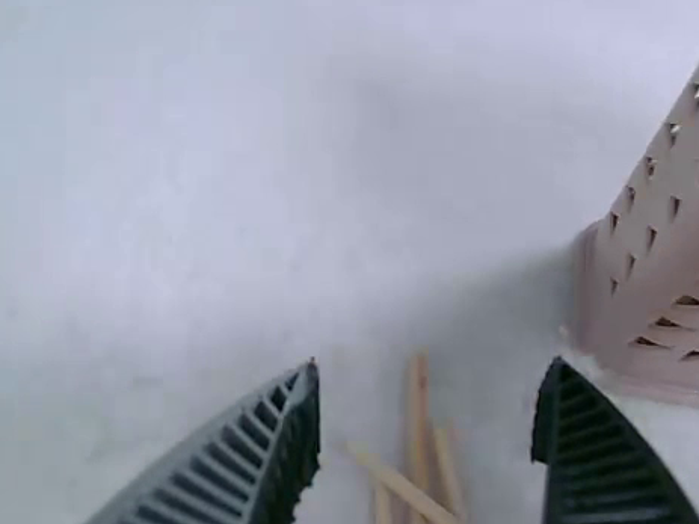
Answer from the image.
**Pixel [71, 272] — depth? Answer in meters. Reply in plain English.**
About 0.258 m from the camera.

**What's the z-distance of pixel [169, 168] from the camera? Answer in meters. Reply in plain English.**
About 0.283 m from the camera.

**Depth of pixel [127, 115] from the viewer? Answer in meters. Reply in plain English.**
Looks like 0.297 m.

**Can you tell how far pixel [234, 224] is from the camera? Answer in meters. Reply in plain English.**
Close to 0.271 m.

